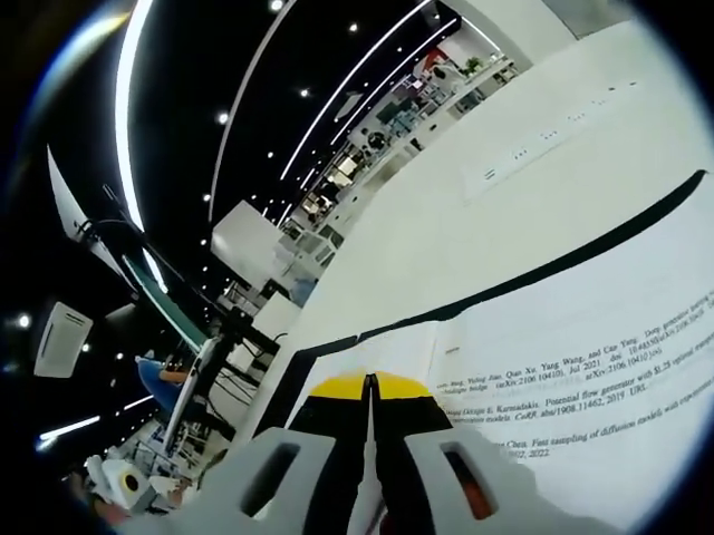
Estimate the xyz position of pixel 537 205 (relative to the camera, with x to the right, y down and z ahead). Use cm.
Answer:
(11.9, -4.7, 12.8)

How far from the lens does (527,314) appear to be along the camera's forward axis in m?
0.08

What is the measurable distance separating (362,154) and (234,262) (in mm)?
3698

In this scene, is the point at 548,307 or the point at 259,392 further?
the point at 259,392

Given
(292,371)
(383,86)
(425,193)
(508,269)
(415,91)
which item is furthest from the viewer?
(383,86)

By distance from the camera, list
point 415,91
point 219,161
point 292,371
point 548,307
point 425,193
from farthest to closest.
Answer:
point 415,91 → point 219,161 → point 425,193 → point 292,371 → point 548,307

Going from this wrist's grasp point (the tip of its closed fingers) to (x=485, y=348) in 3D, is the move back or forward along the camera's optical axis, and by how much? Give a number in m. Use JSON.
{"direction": "back", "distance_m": 0.034}

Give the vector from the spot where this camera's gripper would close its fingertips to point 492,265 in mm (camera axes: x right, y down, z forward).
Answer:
(76, -66, 10)

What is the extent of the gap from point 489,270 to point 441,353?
6.3 centimetres

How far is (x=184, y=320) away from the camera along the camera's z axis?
332 mm

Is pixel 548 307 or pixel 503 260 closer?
pixel 548 307

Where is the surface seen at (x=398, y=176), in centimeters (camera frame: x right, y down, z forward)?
(10.9, -32.4, 74.1)

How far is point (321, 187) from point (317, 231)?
7.692ft

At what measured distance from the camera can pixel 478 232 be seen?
6.83 inches

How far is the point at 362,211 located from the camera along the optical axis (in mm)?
2492

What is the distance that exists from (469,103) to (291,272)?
175.24 inches

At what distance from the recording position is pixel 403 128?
472.5 centimetres

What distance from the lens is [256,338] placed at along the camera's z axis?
51.1cm

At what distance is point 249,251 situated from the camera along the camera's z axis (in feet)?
13.14

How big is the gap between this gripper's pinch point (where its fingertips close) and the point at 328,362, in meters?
0.12

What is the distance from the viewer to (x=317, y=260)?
10.836 ft

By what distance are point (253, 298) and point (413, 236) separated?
16.481 feet

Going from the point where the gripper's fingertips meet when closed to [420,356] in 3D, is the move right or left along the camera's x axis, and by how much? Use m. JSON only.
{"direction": "right", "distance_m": 0.026}

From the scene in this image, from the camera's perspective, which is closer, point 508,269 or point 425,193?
point 508,269

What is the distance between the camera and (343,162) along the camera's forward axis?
5022mm

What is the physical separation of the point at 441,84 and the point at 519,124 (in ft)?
13.75

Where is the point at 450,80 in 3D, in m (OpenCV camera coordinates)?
(1.396, -3.205, 2.766)
